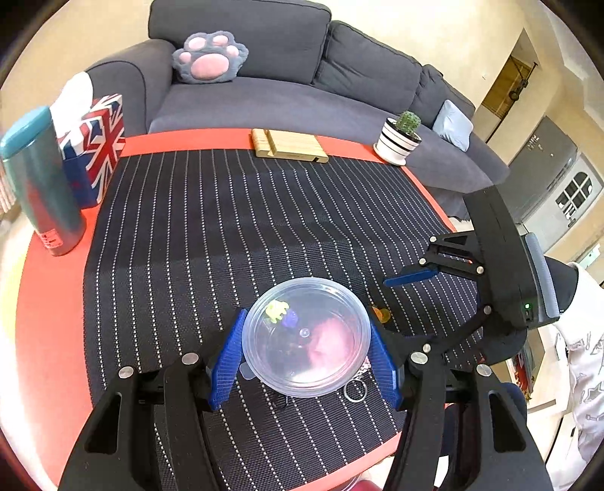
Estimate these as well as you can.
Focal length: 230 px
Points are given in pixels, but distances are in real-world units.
Between the point at 155,317 and the point at 356,252, the distance is 233 millimeters.
As the crow flies, the point at 375,263 to the point at 146,282 is 260 millimeters.
Relative to the point at 146,282, the point at 396,121 is further back by 260 millimeters.
